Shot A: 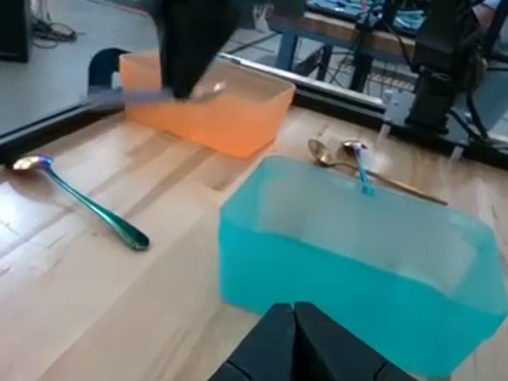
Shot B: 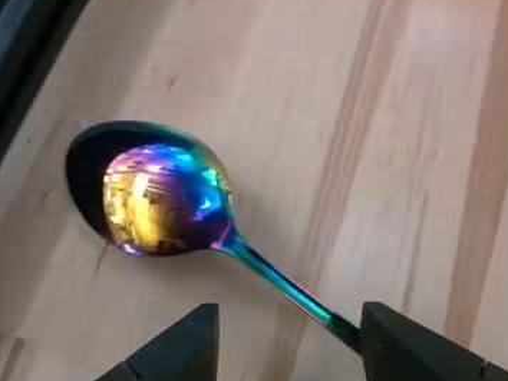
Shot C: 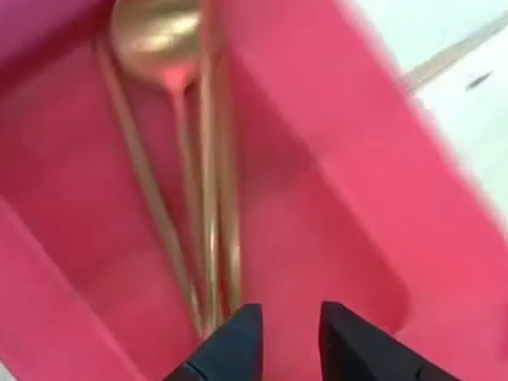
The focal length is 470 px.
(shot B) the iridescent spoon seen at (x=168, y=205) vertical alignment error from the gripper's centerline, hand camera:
28 millimeters up.
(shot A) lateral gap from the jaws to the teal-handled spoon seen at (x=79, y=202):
160 millimeters left.
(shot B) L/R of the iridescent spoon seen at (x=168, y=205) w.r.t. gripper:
Left.
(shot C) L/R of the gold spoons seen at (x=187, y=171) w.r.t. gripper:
Left.
